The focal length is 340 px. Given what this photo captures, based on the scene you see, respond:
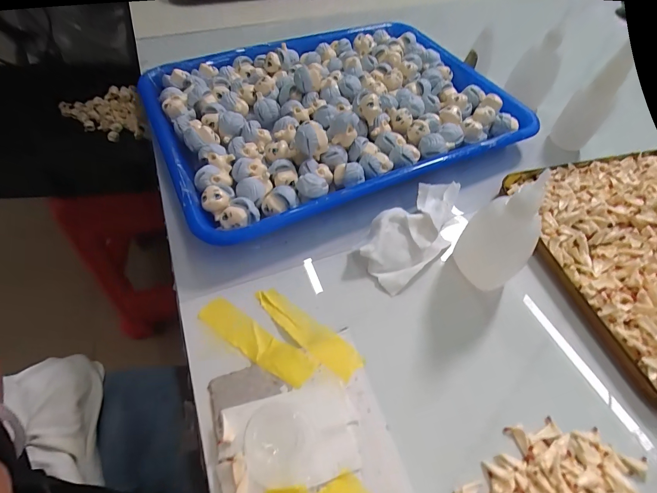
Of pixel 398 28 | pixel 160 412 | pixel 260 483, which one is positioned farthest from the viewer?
pixel 398 28

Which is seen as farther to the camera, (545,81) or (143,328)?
(143,328)

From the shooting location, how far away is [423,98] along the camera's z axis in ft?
1.114

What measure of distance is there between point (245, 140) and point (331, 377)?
0.204 meters

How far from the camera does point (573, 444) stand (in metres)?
0.189

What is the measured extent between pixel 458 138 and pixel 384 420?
0.238m

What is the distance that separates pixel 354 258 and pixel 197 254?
0.112 metres

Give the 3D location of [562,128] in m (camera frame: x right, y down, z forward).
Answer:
(0.232, -0.117, 0.339)

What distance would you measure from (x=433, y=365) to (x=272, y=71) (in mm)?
317

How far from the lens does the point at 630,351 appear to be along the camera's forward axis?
0.214m

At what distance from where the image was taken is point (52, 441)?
26.8 cm

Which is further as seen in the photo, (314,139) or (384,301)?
(314,139)

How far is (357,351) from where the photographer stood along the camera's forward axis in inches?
8.44

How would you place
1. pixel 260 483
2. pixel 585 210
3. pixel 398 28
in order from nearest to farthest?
pixel 260 483 < pixel 585 210 < pixel 398 28

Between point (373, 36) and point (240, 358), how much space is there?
39.1 cm

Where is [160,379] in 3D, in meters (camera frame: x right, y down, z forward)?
(-0.168, 0.133, 0.343)

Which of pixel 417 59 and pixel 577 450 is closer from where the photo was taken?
pixel 577 450

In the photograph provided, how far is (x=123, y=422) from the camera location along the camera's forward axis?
0.302 metres

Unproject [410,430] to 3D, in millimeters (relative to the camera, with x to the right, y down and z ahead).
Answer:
(46, 104, 194)

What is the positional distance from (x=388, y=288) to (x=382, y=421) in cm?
8.5

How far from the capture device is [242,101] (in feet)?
1.089

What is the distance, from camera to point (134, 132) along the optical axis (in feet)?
2.353

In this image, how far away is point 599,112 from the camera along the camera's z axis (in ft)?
1.024
